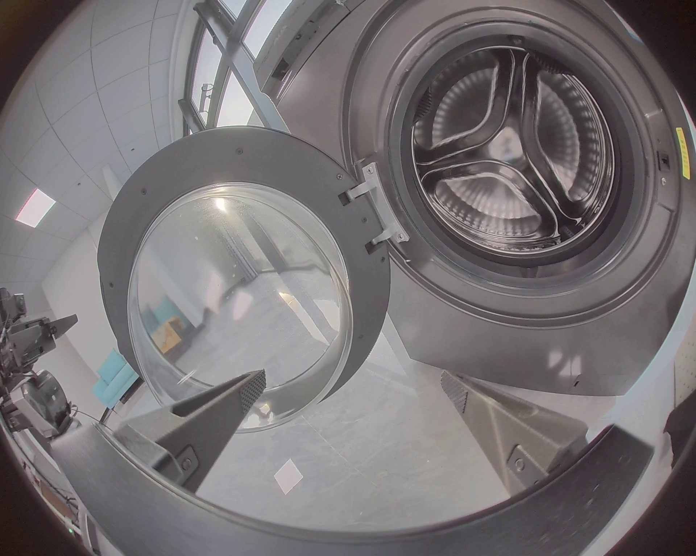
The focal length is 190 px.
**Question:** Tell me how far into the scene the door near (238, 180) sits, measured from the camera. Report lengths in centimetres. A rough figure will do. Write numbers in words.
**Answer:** nineteen centimetres

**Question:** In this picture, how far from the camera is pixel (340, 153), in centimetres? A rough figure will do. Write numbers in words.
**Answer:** twenty-six centimetres

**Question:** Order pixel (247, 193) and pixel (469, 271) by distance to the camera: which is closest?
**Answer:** pixel (247, 193)

